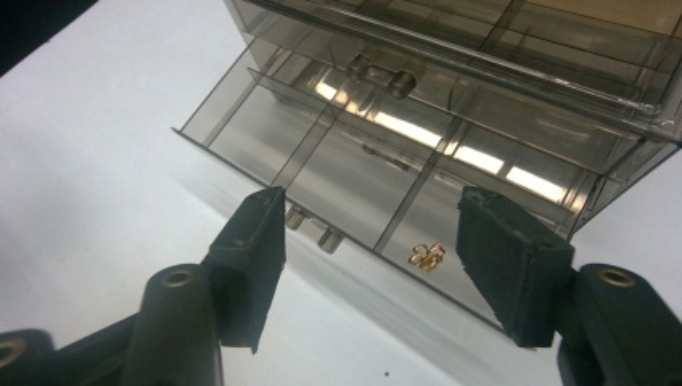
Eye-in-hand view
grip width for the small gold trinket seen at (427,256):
17 mm
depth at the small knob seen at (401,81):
167 mm
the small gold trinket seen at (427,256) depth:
182 mm
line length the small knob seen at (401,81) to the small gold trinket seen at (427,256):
89 mm
